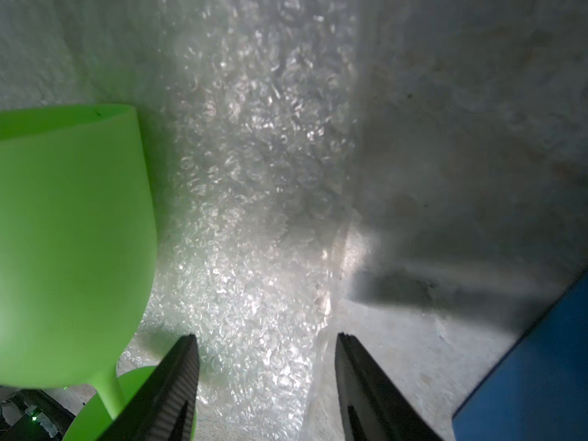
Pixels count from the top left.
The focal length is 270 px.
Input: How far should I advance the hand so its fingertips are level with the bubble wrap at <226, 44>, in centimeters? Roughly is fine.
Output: Something like 4 cm.
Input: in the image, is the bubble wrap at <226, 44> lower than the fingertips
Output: No.
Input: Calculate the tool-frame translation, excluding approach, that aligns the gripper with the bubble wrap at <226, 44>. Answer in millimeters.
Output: Go 12 mm to the left and 90 mm up.
